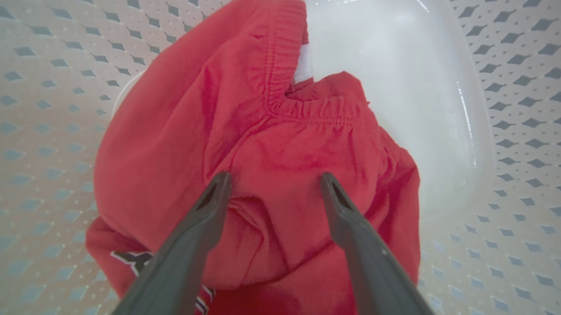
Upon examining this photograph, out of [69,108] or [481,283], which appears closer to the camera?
[481,283]

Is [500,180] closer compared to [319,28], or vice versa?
[500,180]

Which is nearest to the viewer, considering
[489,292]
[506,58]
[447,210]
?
[489,292]

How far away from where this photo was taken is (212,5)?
0.497 feet

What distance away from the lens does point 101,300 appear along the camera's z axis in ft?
0.392

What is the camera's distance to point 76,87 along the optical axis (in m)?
0.143

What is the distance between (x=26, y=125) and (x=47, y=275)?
8.4cm

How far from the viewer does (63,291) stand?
4.17 inches

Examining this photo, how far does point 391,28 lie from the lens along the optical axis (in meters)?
0.169

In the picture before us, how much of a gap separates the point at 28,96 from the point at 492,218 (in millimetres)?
273

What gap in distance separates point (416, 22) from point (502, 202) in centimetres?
12.7

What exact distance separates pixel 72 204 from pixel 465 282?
228mm

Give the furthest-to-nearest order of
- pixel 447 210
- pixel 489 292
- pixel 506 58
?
1. pixel 447 210
2. pixel 506 58
3. pixel 489 292

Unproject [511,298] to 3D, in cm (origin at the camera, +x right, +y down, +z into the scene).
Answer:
(10.4, 6.3, 9.4)

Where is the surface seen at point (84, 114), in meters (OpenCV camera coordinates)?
(-0.138, -0.031, 0.153)

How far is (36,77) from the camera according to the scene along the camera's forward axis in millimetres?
119

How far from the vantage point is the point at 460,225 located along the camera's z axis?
0.137 metres

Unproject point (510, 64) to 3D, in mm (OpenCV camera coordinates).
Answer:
(124, -51, 122)

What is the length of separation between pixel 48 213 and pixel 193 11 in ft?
0.497

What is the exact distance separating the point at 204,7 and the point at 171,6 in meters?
0.021

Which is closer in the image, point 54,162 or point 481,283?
point 481,283

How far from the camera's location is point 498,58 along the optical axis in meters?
0.127

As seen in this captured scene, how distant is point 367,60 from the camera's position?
0.176 m
